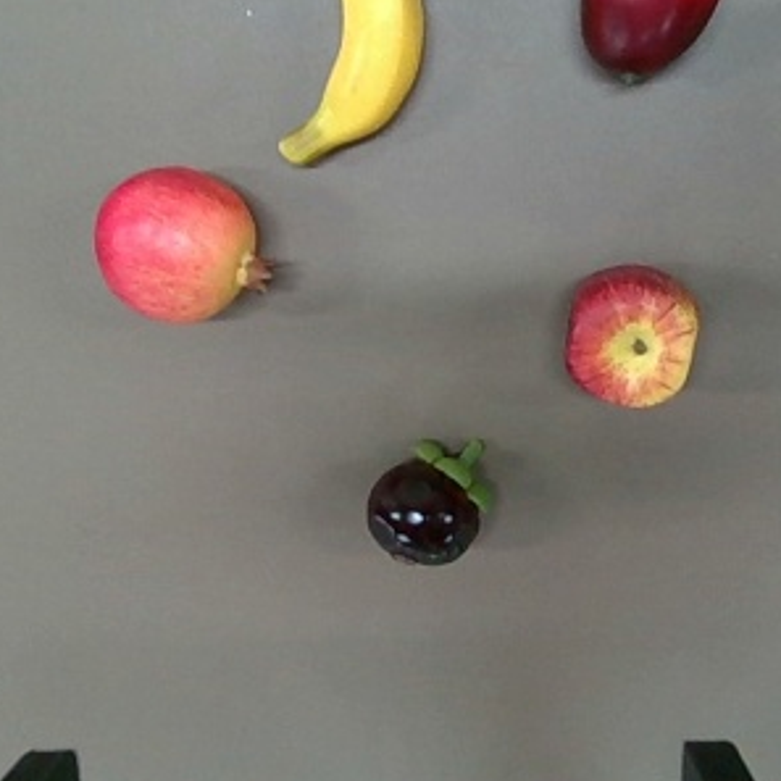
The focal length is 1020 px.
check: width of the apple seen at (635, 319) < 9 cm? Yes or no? Yes.
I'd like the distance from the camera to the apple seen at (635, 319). 48.3 cm.
